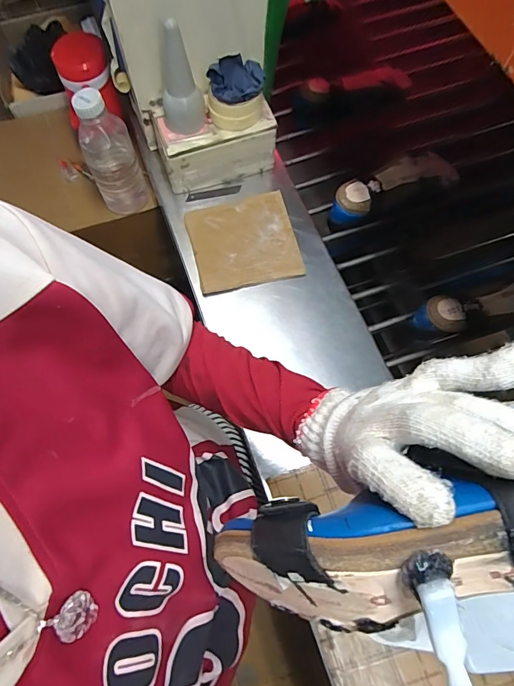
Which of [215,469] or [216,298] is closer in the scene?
[215,469]

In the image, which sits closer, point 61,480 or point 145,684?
point 61,480

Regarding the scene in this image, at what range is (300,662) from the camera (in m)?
1.144

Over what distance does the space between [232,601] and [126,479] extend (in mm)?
212

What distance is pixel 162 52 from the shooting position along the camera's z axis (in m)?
0.648

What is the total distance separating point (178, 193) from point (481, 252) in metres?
0.643

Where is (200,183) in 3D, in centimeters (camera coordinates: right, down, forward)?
(-10.9, -28.8, 76.3)

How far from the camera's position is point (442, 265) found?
971mm

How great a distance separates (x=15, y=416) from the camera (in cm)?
18.4

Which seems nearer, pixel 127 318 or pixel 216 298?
pixel 127 318

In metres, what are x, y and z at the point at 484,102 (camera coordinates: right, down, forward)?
(0.503, -0.537, 1.012)

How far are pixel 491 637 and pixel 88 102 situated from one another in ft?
2.861

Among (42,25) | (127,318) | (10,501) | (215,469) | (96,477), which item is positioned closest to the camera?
(10,501)

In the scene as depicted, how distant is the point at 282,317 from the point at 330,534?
0.502 m

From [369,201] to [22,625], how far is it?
2.426 feet

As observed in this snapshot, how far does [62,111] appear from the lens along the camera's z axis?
0.941 meters

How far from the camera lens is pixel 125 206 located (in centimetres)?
84.5

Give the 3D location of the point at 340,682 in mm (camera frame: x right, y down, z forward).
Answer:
(94, 400, 481)

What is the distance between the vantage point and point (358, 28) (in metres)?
1.036

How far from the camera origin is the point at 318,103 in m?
0.869

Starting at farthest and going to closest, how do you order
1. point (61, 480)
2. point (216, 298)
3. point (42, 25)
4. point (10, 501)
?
point (42, 25), point (216, 298), point (61, 480), point (10, 501)

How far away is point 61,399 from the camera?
0.211 m

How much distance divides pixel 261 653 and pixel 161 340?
48.51 inches
